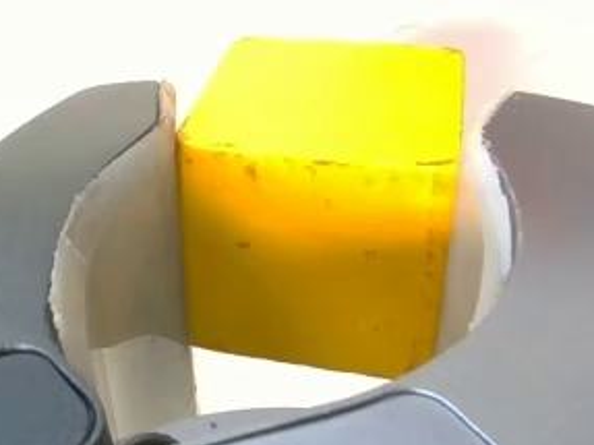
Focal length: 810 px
Which is the closer of the two, the yellow cube at pixel (319, 259) or pixel (514, 363)?
Answer:
pixel (514, 363)
Need the farther of pixel (286, 321) and pixel (191, 32) from the camera.
Answer:
pixel (191, 32)
Is pixel (313, 319) located more distant from the camera compared to pixel (570, 239)? (Y/N)
Answer:
Y
Give me the range from the camera to pixel (290, 284).
Answer:
4.5 inches
